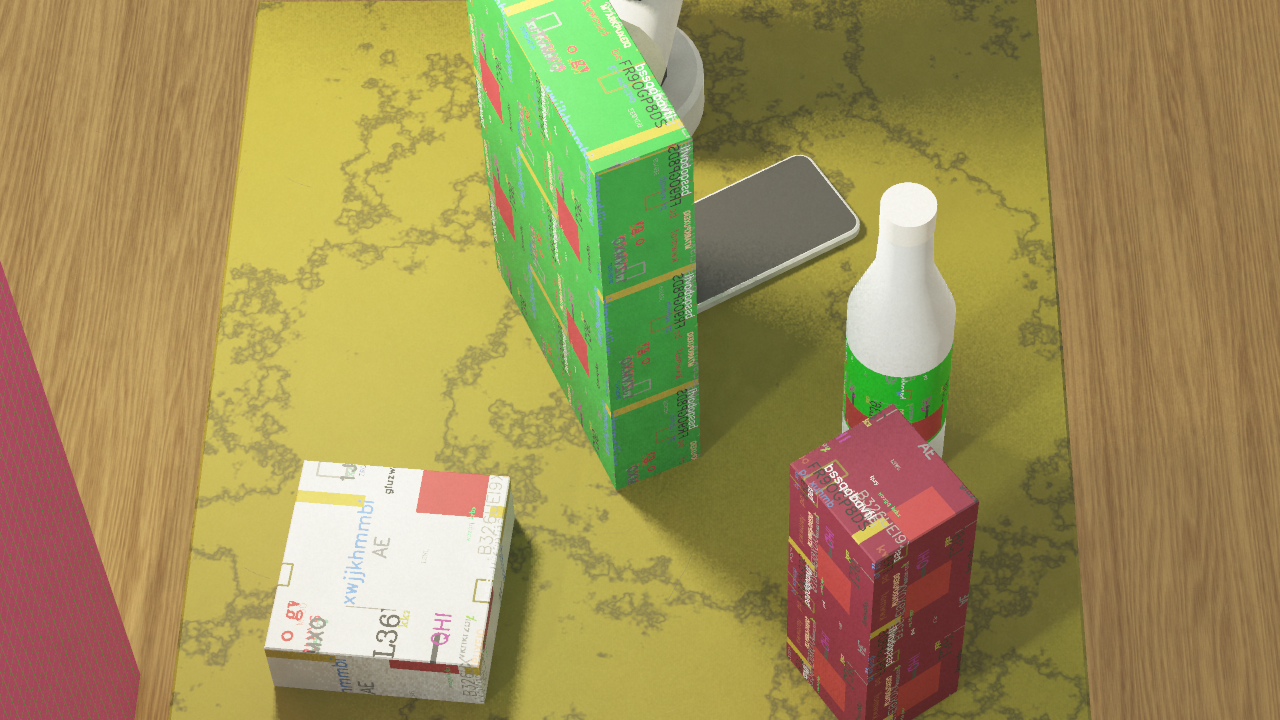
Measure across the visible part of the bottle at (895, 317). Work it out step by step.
Real span ≈ 5.9 cm
Opposite edges: (847, 313), (954, 322)
Span in pixels = sqrt((954 - 847)^2 + (322 - 313)^2) = 107 px
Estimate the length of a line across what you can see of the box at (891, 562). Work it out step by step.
Real span ≈ 10.1 cm
Opposite edges: (788, 560), (971, 564)
Span in pixels = sqrt((971 - 788)^2 + (564 - 560)^2) = 183 px
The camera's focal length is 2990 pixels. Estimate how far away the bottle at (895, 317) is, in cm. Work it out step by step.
Depth = focal length * real span / span in pixels = 2990 * 5.9 / 107 = 164.9 cm
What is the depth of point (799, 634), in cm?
164.9
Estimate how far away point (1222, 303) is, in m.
2.97
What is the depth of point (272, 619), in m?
1.66
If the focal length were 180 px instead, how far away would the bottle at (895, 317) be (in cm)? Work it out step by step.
Depth = focal length * real span / span in pixels = 180 * 5.9 / 107 = 9.9 cm
